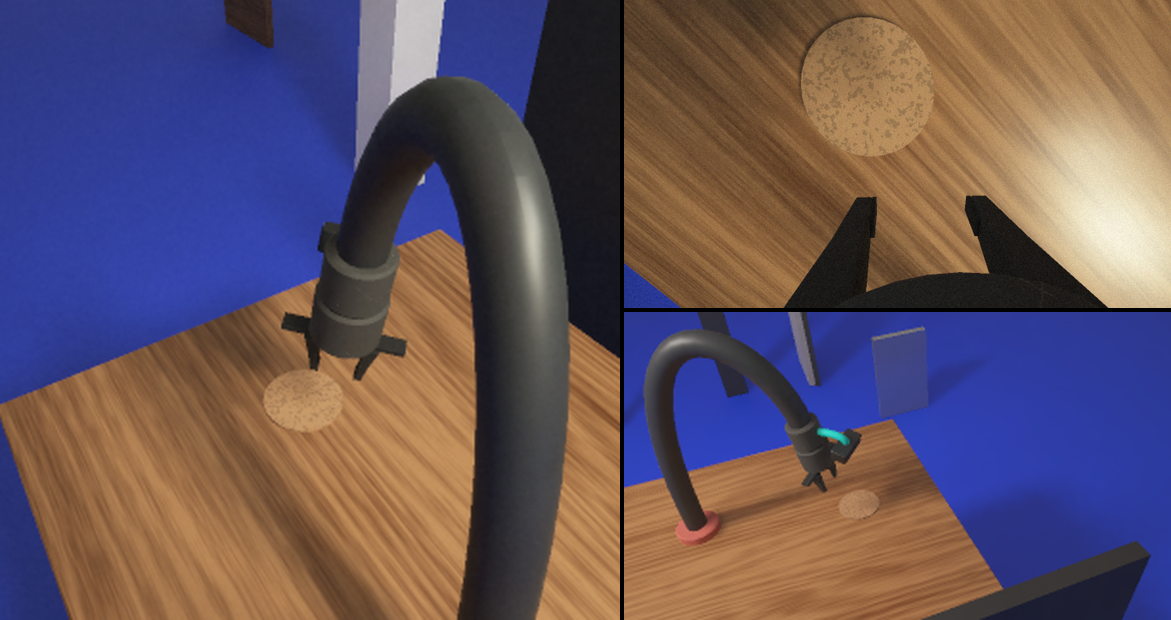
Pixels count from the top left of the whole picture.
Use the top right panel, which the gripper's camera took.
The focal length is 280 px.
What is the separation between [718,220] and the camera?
0.248m

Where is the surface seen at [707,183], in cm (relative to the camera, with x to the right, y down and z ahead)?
(-15.8, 2.4, 23.7)

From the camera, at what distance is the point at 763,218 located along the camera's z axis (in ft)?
0.792

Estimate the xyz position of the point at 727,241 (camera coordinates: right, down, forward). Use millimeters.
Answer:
(-152, 78, 255)

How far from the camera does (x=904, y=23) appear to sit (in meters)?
0.178

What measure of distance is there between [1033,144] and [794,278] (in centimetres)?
23.0

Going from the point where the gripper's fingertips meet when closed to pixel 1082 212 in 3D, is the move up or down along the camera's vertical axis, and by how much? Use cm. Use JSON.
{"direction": "down", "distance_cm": 2.2}

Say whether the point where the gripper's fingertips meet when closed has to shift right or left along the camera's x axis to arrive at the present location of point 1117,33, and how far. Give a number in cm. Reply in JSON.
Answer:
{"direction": "right", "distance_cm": 11.8}

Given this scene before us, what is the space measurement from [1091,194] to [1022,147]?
5.8 cm

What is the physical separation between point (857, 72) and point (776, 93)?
0.064 m

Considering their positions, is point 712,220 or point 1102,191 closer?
point 1102,191

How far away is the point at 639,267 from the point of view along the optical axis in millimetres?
281

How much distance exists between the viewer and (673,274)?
277 millimetres

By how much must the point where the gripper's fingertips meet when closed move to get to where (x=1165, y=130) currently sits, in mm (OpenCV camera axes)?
(158, -34, 63)

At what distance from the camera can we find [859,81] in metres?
0.190

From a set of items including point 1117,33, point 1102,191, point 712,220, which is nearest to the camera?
point 1117,33

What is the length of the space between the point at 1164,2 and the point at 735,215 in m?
0.328

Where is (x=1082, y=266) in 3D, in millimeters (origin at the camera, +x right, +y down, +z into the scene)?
(141, 85, 216)

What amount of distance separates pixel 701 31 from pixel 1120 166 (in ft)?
0.977

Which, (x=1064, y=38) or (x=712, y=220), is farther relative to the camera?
(x=712, y=220)

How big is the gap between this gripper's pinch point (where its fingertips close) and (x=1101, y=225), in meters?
0.165

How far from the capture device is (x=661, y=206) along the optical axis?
0.827 ft

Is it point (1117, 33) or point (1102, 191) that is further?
point (1102, 191)

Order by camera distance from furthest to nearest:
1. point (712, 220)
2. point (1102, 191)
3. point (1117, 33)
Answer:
point (712, 220)
point (1102, 191)
point (1117, 33)

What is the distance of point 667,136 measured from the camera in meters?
0.228

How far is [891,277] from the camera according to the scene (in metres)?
0.244

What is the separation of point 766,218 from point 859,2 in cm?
18.4
